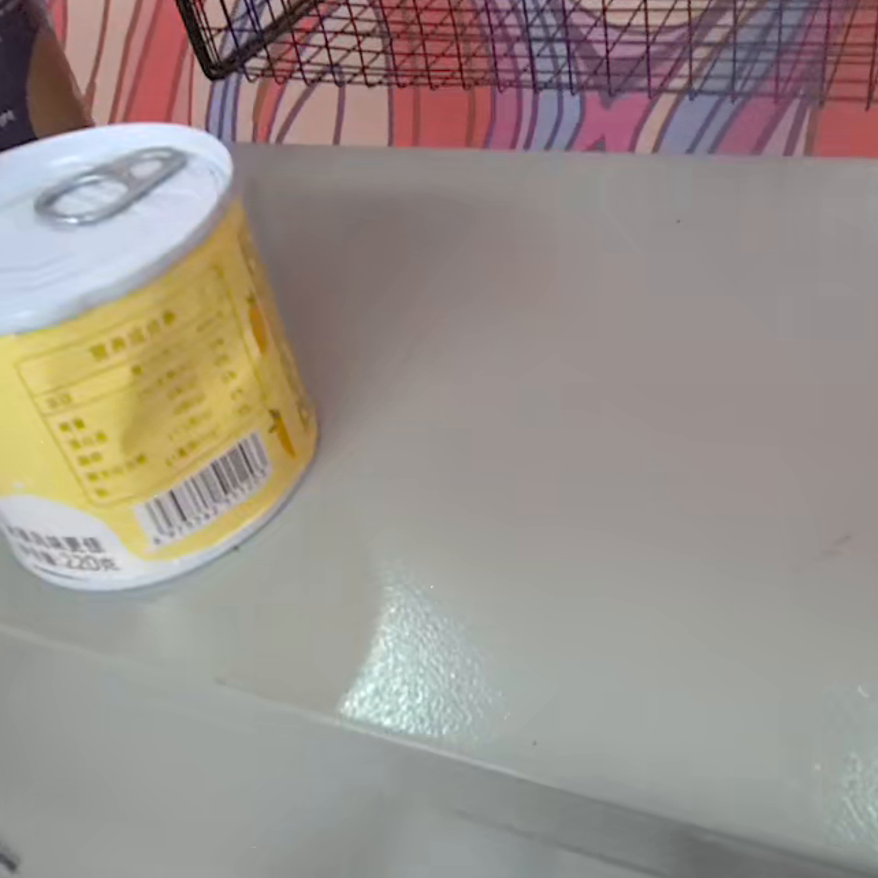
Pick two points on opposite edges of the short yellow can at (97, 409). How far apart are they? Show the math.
Actual size ≈ 9.3 cm
Edges: (11, 151), (155, 582)
Size in pixels = √((155 - 11)² + (582 - 151)²) = 454 px
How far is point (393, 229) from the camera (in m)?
0.287
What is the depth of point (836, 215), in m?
0.255
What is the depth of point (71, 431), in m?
0.170
